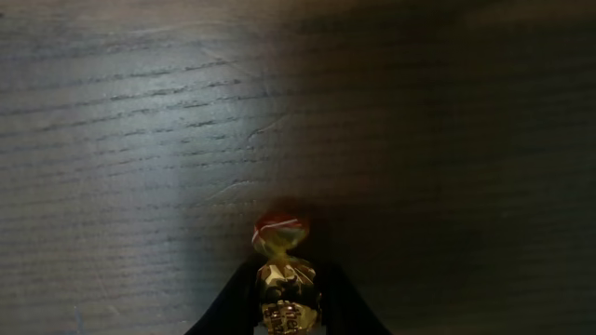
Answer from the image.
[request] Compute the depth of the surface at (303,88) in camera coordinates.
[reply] 0.085 metres.
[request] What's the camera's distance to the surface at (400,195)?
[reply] 0.094 metres.
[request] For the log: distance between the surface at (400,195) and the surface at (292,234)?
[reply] 0.036 metres.
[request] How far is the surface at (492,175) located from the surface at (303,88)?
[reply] 0.064 metres.
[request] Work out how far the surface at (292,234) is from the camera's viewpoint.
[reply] 0.086 metres.
